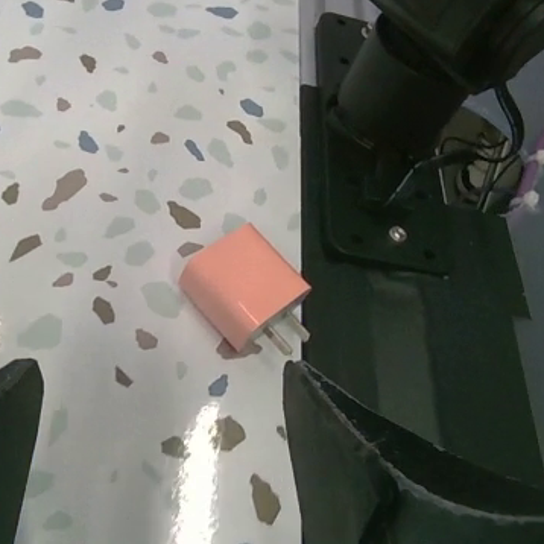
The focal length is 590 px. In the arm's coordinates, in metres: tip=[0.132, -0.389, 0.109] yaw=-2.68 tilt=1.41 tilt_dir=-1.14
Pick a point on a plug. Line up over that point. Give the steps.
Plug: at (245, 286)
Spot straight below the gripper: (124, 473)
Error right in the picture ~ 0.045 m
Error up in the picture ~ 0.076 m
Picture right, in the arm's axes = (cos(yaw), sin(yaw)) = (cos(-2.68), sin(-2.68)) = (-0.895, -0.445)
Picture up, in the arm's axes = (-sin(yaw), cos(yaw)) = (0.445, -0.895)
Move = error right * picture right + error up * picture up = 0.045 * (-0.895, -0.445) + 0.076 * (0.445, -0.895) = (-0.006, -0.088) m
New position = tip + move = (0.132, -0.389) + (-0.006, -0.088) = (0.126, -0.477) m
Length of the move = sqrt((-0.006)**2 + (-0.088)**2) = 0.088 m
Already lined up (within 0.02 m)? 0.088 >= 0.02, so no
